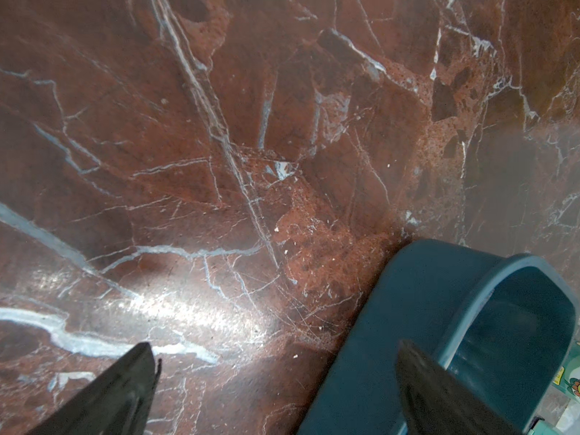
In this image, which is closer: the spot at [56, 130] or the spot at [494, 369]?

The spot at [56, 130].

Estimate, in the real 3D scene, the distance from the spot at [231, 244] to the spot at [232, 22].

Approximately 101mm.

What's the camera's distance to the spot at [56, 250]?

Approximately 99mm.

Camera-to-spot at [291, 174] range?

Approximately 140mm.

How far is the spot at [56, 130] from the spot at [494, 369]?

Approximately 344mm.

